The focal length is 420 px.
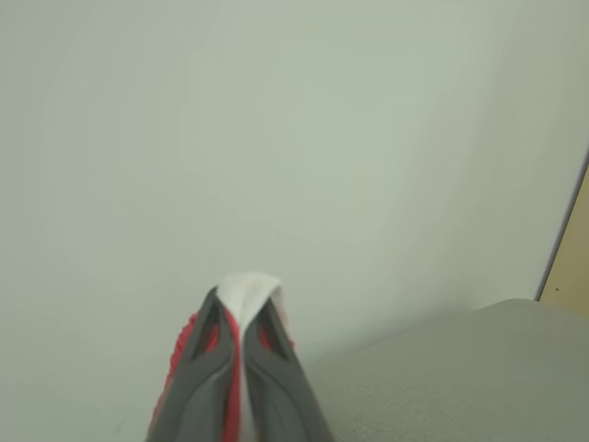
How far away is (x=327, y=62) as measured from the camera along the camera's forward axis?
859mm

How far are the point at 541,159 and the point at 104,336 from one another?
1521 mm

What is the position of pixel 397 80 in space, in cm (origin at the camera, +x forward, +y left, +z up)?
(99.0, -22.6, 30.9)

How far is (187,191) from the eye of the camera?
73.4 centimetres

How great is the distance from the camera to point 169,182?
71.0 cm

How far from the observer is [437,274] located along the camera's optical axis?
1336mm

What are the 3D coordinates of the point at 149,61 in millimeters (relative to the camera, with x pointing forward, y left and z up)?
(647, 224, 247)

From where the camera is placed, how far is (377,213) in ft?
3.518

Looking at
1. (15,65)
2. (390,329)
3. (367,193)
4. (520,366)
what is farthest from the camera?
(390,329)

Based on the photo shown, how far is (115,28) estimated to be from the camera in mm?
606

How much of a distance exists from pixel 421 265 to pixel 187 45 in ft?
2.959

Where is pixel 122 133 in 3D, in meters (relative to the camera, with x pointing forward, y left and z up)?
(0.643, 0.269, 0.138)

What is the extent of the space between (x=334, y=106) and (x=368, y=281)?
47.0 centimetres

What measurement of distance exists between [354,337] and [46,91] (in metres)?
0.932

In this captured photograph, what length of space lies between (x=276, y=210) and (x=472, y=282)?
3.112 ft

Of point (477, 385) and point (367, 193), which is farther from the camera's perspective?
point (367, 193)

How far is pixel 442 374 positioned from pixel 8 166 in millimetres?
819

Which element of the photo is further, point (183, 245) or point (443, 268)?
point (443, 268)

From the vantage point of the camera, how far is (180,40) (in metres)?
0.670

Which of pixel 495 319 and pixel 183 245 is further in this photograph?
pixel 495 319

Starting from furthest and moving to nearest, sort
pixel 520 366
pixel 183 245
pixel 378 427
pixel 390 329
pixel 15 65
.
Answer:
1. pixel 390 329
2. pixel 520 366
3. pixel 183 245
4. pixel 378 427
5. pixel 15 65

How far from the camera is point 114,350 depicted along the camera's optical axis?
2.312ft

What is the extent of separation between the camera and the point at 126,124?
0.644 m
